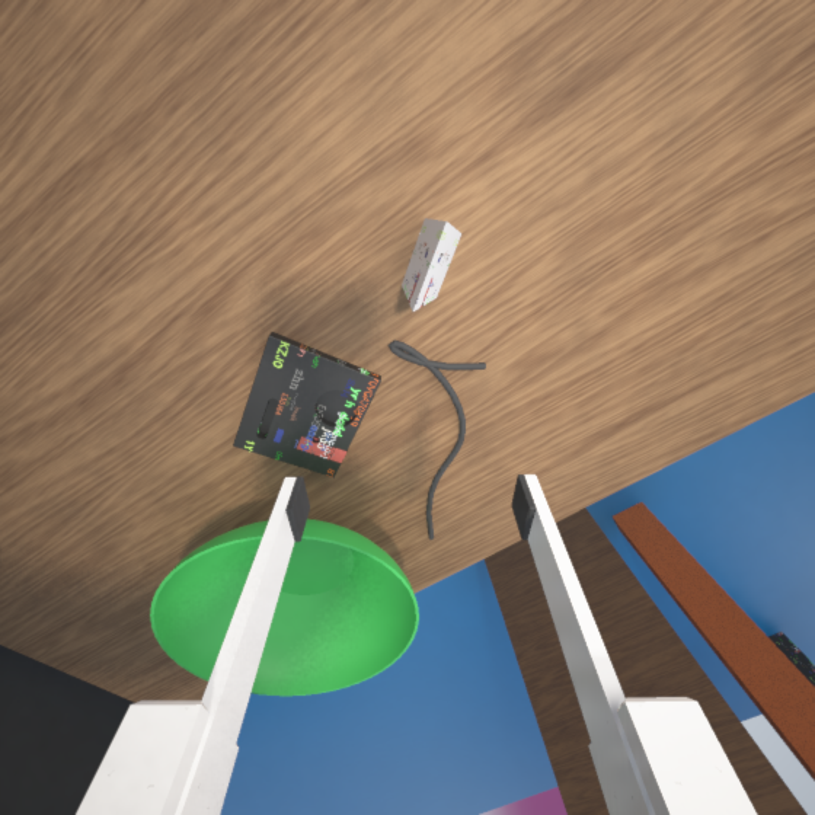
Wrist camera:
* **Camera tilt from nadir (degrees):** 28 degrees
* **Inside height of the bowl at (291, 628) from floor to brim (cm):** 6.7 cm
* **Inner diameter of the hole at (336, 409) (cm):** 3.4 cm
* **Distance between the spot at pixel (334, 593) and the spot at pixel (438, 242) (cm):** 36.5 cm
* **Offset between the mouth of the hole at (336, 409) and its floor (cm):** 0.8 cm
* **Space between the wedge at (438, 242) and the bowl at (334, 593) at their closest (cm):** 17.7 cm
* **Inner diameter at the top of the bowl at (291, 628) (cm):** 21.4 cm
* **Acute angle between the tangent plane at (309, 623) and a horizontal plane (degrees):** 40 degrees
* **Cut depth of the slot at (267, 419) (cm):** 0.9 cm
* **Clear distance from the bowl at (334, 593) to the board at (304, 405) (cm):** 3.7 cm
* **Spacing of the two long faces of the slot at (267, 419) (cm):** 0.8 cm
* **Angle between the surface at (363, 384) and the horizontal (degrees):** 1 degree
